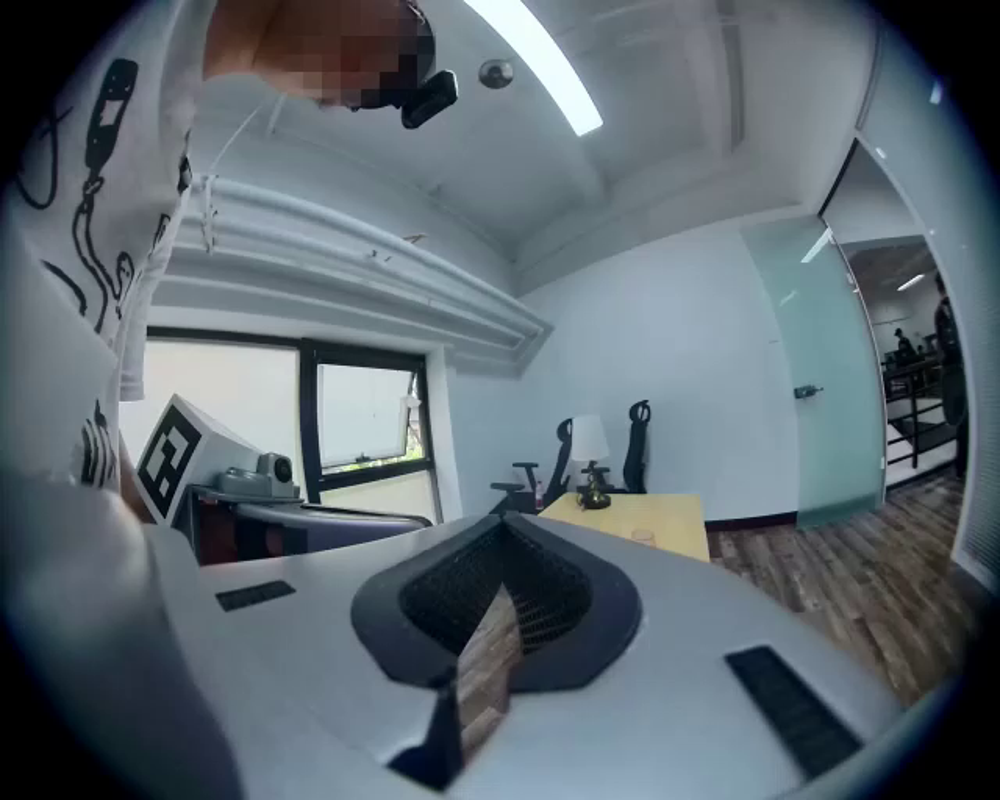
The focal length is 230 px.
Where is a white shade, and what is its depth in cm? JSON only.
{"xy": [588, 432], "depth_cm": 89.3}
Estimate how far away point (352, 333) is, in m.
1.318
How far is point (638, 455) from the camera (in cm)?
136.9
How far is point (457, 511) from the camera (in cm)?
165.2
